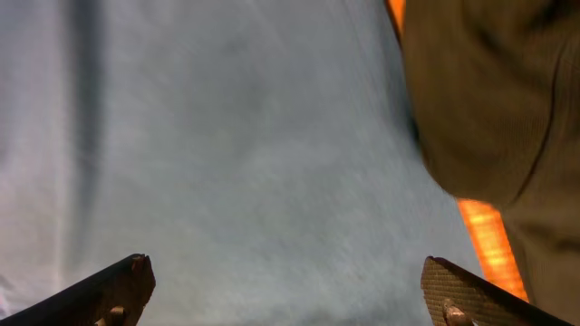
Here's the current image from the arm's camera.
> Tell me: point <46, 166> or point <179, 44>, which is nearer the camera?
Point <179, 44>.
> Which object has the greater depth, point <439, 140> or point <253, 52>?
Point <253, 52>.
> What's the camera's distance to point <361, 51>?
15.2 centimeters.
> What's the depth of point <217, 52> in this frame?
17.7 centimeters.
